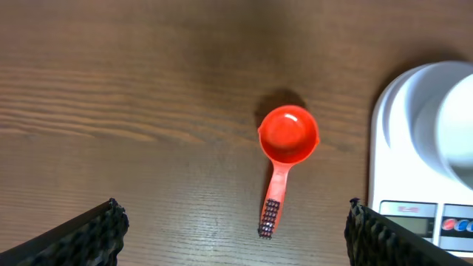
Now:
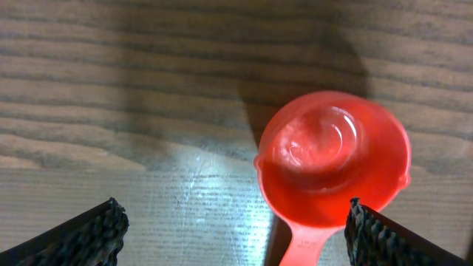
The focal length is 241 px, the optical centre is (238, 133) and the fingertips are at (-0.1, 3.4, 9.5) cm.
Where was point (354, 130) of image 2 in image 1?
[299, 125]
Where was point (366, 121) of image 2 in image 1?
[303, 120]
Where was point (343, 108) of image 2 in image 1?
[293, 115]
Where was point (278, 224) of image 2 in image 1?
[268, 167]
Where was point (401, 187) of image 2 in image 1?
[316, 143]
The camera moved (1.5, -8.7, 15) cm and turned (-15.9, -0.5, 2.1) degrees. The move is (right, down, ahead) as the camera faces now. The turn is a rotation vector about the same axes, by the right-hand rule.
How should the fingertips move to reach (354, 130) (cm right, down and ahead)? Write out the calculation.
Same point in image 1: (299, 125)
Lens distortion: small
Corrected for the turn = (299, 125) rotated by (15.9, 0.5, -2.1) degrees = (303, 53)
Parallax in y = 53 − 130 = -77 px
Pixels from centre = 53 − 133 = -80 px
Depth = (focal length × move down − pixels from centre × move ahead) ÷ parallax = (241 × (-8.7) − (-80) × 15) ÷ (-77) = (-2096.7 − (-1200)) ÷ (-77) = -896.7 ÷ (-77) = 11.6 cm
Right of the camera = (x − centre x) × depth ÷ focal length = (354 − 238) × 11.6 ÷ 241 = 5.6 cm
Down from the camera = (y − centre y) × depth ÷ focal length = (130 − 133) × 11.6 ÷ 241 = -0.1 cm
From the fingertips = (right, down, depth) − fingertips = (5.6, -0.1, 11.6) − (-0.1, 3.4, 9.5) = (5.7, -3.5, 2.1) cm
Between the fingers? no
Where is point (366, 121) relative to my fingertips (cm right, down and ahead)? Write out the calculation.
Same point in image 1: (303, 120)
Lens distortion: small
Corrected for the turn = (303, 120) rotated by (15.9, 0.5, -2.1) degrees = (307, 47)
Parallax in y = 47 − 121 = -74 px
Pixels from centre = 47 − 133 = -86 px
Depth = (focal length × move down − pixels from centre × move ahead) ÷ parallax = (241 × (-8.7) − (-86) × 15) ÷ (-74) = (-2096.7 − (-1290)) ÷ (-74) = -806.7 ÷ (-74) = 10.9 cm
Right of the camera = (x − centre x) × depth ÷ focal length = (366 − 238) × 10.9 ÷ 241 = 5.8 cm
Down from the camera = (y − centre y) × depth ÷ focal length = (121 − 133) × 10.9 ÷ 241 = -0.5 cm
From the fingertips = (right, down, depth) − fingertips = (5.8, -0.5, 10.9) − (-0.1, 3.4, 9.5) = (5.9, -3.9, 1.4) cm
Between the fingers? no
